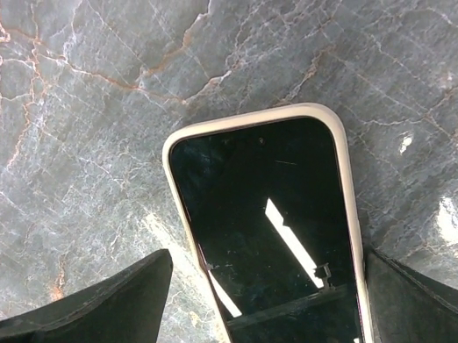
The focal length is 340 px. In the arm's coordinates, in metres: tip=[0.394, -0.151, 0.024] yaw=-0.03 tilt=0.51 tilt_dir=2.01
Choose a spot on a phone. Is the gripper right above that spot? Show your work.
Phone: at (269, 253)
Going straight down, the gripper lands at: (268, 256)
Gap right in the image: about 0.001 m
Gap up in the image: about 0.001 m
Image right, in the arm's axes = (cos(yaw), sin(yaw)) = (cos(-0.03), sin(-0.03)) = (1.000, -0.030)
Image up, in the arm's axes = (-sin(yaw), cos(yaw)) = (0.030, 1.000)
Move = gap right * image right + gap up * image up = 0.001 * (1.000, -0.030) + 0.001 * (0.030, 1.000) = (0.001, 0.001) m
Target = tip + move = (0.394, -0.151) + (0.001, 0.001) = (0.395, -0.150) m
Distance to move = sqrt(0.001^2 + 0.001^2) = 0.001 m
Lined up (within 0.02 m)? 0.001 < 0.02, so yes
